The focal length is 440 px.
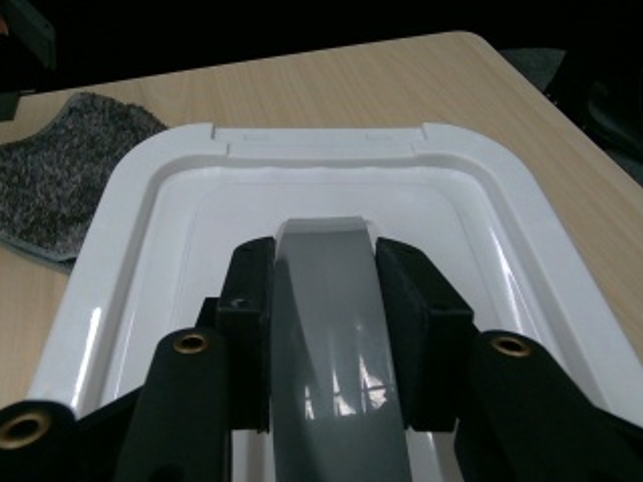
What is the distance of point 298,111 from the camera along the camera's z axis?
41.7 centimetres

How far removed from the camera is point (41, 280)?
0.944 feet

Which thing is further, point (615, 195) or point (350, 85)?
point (350, 85)

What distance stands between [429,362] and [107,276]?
0.096m

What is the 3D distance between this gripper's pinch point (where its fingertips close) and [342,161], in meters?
0.083

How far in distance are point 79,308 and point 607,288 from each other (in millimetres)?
327

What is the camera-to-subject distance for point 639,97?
136.9 centimetres

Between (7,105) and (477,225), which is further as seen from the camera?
(7,105)

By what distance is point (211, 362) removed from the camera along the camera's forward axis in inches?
2.48

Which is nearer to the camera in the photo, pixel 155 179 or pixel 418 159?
pixel 155 179

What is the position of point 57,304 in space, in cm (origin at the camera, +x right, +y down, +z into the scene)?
(-17.7, 4.3, 27.7)

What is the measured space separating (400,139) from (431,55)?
348mm

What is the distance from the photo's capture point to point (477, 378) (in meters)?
0.067

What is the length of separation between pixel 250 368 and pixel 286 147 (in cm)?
12.5

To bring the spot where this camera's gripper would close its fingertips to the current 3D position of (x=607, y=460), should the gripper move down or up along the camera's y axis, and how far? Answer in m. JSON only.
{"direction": "down", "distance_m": 0.018}

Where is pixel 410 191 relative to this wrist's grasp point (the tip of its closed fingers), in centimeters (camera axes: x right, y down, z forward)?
(3.9, -2.7, 7.5)

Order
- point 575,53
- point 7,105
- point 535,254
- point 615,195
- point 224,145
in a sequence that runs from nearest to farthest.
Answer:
point 535,254, point 224,145, point 615,195, point 7,105, point 575,53

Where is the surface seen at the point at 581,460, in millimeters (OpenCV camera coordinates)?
(29, 24, 51)

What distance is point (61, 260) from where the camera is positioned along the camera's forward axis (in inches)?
11.17

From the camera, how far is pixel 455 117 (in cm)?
42.5

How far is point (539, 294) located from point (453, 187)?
59 mm

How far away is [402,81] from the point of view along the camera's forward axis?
1.499 ft

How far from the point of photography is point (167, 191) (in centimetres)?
17.0

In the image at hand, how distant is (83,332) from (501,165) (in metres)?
0.168

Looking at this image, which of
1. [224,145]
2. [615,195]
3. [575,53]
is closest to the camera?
[224,145]

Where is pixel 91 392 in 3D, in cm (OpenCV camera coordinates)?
(-5.3, 3.5, 9.5)

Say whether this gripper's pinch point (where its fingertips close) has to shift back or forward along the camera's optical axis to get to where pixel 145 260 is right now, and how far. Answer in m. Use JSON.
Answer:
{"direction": "forward", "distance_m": 0.033}
